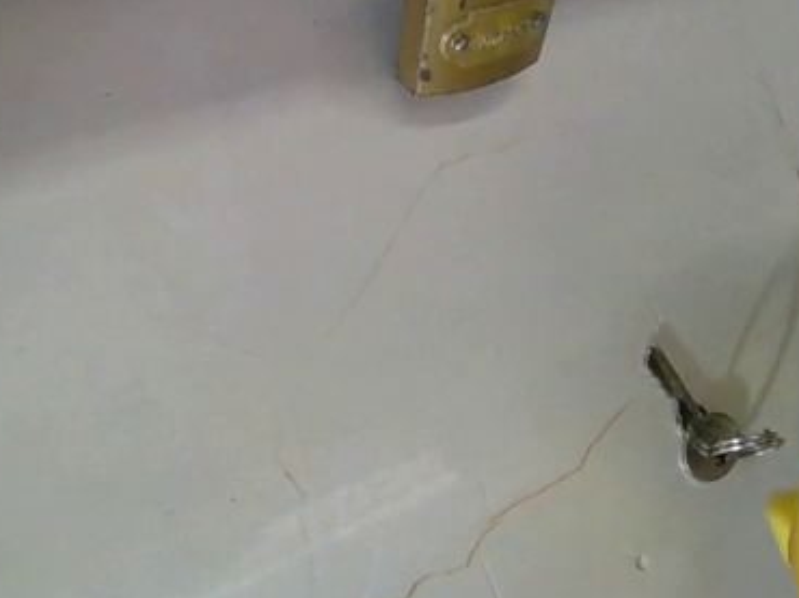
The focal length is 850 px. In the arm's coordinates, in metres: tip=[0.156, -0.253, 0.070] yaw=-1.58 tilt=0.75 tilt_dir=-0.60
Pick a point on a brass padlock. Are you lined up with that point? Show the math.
Brass padlock: pixel (482, 20)
Spot straight below the gripper: (218, 449)
Gap right in the picture ≈ 0.039 m
Gap up in the picture ≈ 0.072 m
Picture right, in the arm's axes = (cos(yaw), sin(yaw)) = (cos(-1.58), sin(-1.58)) = (-0.009, -1.000)
Picture up, in the arm's axes = (-sin(yaw), cos(yaw)) = (1.000, -0.009)
Move = gap right × picture right + gap up × picture up = 0.039 × (-0.009, -1.000) + 0.072 × (1.000, -0.009) = (0.072, -0.040) m
New position = tip + move = (0.156, -0.253) + (0.072, -0.040) = (0.228, -0.293) m
Length of the move = √(0.072² + (-0.040)²) = 0.082 m
Lined up (within 0.02 m)? 0.082 ≥ 0.02, so no
